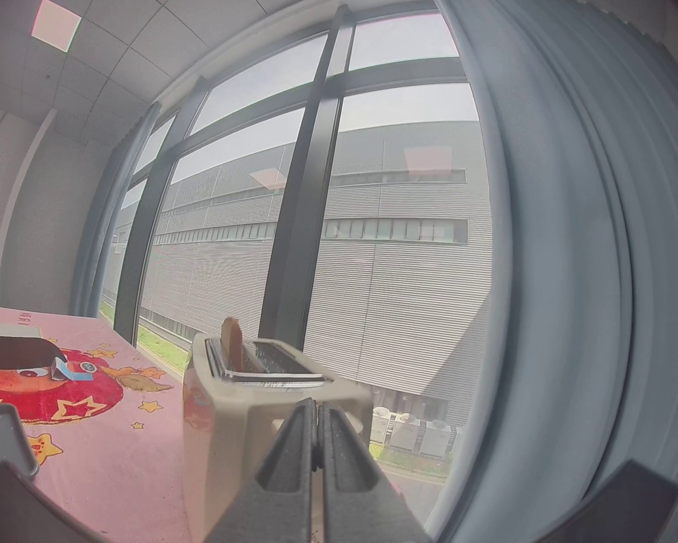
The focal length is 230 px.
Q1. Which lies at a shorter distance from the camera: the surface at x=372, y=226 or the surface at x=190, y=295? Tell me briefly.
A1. The surface at x=372, y=226.

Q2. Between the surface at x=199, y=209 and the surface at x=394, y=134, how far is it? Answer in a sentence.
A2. I get 102.5 cm.

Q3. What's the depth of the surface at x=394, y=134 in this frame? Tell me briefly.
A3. Approximately 70.9 cm.

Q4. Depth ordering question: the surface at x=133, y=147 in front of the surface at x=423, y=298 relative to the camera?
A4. No

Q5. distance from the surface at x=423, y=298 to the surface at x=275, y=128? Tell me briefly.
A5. Around 100.9 cm, point to point.

